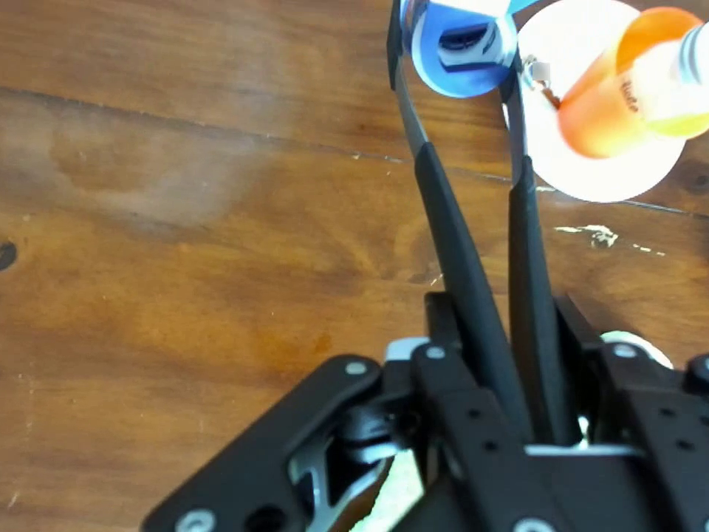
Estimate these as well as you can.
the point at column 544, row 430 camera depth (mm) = 119
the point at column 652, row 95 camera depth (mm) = 276
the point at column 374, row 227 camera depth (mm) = 357
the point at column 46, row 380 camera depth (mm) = 329
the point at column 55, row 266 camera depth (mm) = 334
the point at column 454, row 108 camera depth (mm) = 369
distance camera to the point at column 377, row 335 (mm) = 352
